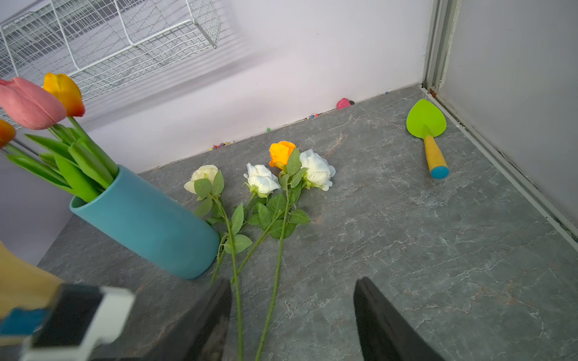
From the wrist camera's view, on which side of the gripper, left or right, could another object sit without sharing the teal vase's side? Right
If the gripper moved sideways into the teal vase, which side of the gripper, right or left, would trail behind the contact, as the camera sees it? Right
